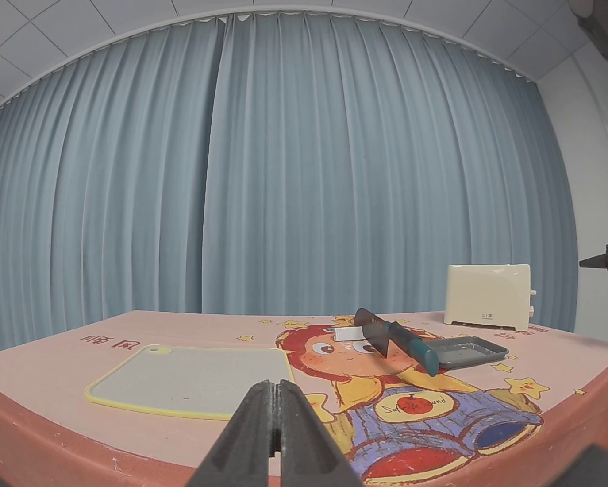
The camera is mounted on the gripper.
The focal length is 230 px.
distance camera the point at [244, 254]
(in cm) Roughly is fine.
roughly 113 cm
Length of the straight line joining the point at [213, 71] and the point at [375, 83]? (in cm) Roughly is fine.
roughly 104 cm
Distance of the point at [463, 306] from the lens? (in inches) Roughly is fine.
roughly 21 in
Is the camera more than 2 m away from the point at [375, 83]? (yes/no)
no
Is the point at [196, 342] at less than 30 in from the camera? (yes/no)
yes
